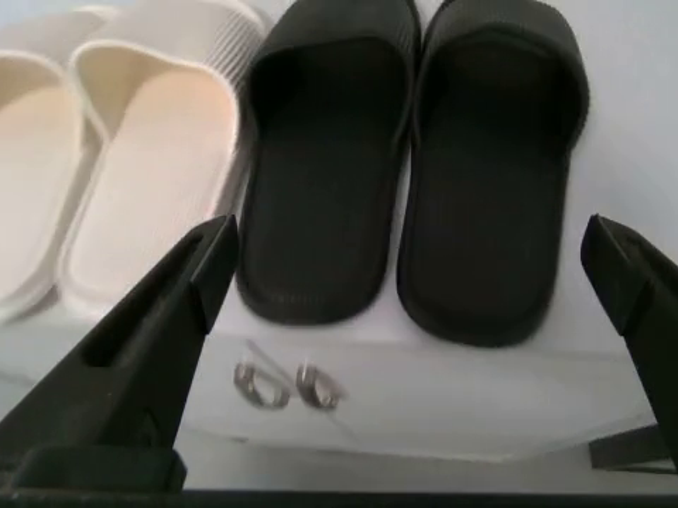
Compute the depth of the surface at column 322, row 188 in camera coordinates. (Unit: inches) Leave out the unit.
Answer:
11.9
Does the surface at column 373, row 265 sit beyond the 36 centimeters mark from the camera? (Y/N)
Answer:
N
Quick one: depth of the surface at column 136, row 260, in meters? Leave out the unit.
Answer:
0.309
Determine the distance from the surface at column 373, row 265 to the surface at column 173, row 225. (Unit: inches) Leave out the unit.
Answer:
5.4
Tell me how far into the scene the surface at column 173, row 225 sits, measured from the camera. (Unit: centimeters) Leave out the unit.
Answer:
31.5
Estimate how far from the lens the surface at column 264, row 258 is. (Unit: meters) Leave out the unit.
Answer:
0.290
